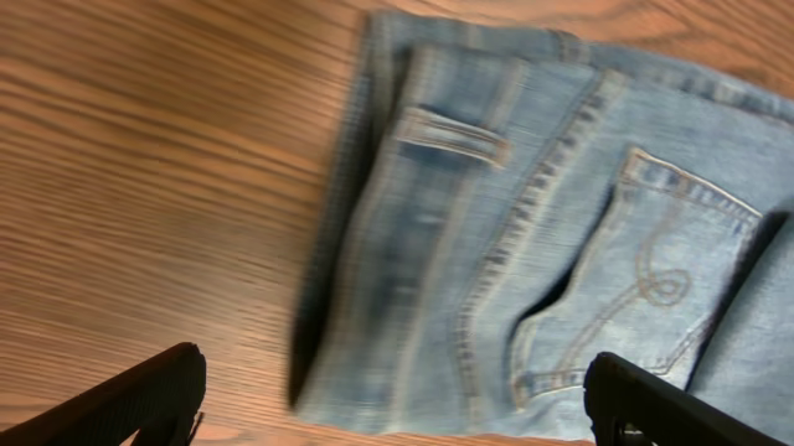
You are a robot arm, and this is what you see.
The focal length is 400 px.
### Is the pocket @ <633, 310> in the direction the gripper goes when it moves left in the camera image?
No

### Which border of the image, right or left, is nearer to the denim @ <563, 167>?
Right

### If you had to point to where the pocket @ <633, 310> is, would you point left or right of centre?
Right

